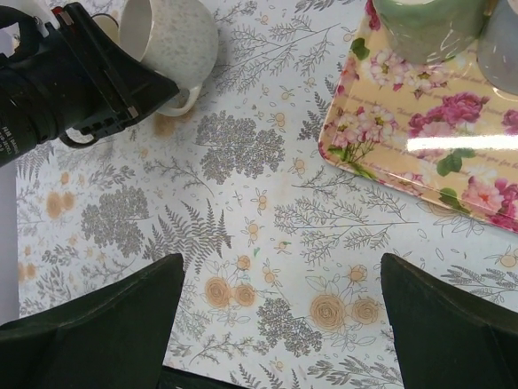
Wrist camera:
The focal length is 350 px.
Under 20 cm from my fingertips to the mug at 173,40? (Y/N)

N

